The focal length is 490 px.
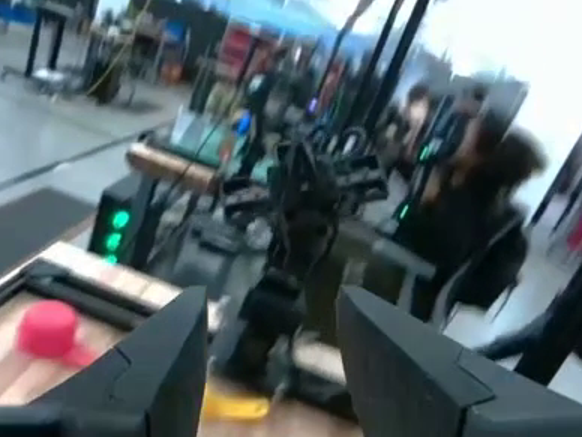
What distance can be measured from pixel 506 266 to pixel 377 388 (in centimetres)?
215.9

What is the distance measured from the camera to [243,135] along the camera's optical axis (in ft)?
6.764

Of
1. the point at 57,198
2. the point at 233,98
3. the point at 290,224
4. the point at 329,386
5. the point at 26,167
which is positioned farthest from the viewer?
the point at 26,167

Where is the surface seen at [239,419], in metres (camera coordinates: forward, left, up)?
(0.648, 0.071, -0.272)

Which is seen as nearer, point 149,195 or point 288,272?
point 288,272

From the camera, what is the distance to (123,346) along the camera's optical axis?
2.81 inches

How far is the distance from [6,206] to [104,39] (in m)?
3.223

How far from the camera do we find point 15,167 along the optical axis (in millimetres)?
3291

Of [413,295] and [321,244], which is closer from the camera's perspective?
[321,244]

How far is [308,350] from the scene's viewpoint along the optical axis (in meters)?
0.838

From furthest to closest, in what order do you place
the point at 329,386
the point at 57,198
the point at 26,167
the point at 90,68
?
the point at 90,68 → the point at 26,167 → the point at 57,198 → the point at 329,386

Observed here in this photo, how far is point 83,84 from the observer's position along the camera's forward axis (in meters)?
5.386

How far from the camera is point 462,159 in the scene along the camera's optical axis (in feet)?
6.232

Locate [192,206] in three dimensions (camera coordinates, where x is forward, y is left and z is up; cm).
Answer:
(277.8, 57.4, 6.9)

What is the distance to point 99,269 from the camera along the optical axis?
82.8 centimetres

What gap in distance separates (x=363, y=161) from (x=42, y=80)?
226.07 inches

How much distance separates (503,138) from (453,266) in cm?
50.3

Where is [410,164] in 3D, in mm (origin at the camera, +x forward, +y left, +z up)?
(1930, -450, 206)

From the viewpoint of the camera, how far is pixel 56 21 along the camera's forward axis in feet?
17.300

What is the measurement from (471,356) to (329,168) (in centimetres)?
47.5

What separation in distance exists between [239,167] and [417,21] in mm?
798

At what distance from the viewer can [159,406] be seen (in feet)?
0.194

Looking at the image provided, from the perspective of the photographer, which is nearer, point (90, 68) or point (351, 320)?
point (351, 320)
